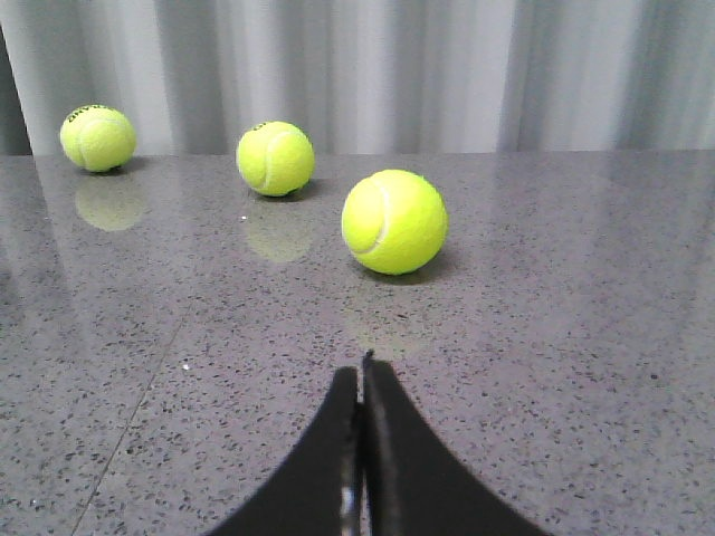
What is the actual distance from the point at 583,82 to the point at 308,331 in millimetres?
501

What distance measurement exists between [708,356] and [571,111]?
43.7 centimetres

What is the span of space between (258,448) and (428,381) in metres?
0.083

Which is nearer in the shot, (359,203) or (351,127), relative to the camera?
(359,203)

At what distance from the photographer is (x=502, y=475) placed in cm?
20.6

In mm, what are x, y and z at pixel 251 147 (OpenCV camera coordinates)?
(-85, -90, 461)

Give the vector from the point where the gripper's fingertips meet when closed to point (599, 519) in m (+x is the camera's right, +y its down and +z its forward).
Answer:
(0.080, 0.058, 0.072)

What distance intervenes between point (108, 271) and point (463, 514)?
0.342 meters

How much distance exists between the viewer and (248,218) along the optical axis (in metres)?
0.445

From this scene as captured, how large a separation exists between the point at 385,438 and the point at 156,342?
9.06 inches

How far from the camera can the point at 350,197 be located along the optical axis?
0.339 metres

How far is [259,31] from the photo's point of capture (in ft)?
1.951

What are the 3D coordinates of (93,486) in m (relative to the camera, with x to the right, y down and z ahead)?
(-0.095, 0.084, 0.202)

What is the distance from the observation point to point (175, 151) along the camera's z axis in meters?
0.645

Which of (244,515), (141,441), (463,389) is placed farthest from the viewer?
(463,389)

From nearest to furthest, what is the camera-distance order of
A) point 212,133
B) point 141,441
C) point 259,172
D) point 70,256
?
point 141,441, point 70,256, point 259,172, point 212,133

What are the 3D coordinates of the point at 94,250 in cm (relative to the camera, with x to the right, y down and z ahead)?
(-18.3, -0.3, 39.0)

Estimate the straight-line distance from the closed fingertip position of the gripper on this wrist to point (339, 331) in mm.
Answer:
178

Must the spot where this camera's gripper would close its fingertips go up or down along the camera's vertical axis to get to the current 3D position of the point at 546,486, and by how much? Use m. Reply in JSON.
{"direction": "down", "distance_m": 0.052}

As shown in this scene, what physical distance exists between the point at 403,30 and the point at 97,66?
1.097 ft

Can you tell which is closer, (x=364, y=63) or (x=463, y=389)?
(x=463, y=389)

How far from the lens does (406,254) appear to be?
326mm

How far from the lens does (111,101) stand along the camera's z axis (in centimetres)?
62.0

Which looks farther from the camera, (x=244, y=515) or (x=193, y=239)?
(x=193, y=239)

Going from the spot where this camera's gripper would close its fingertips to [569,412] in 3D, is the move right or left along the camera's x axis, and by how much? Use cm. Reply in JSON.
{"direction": "right", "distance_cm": 8.9}

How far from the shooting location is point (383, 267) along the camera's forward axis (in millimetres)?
334

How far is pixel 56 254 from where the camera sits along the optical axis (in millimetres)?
385
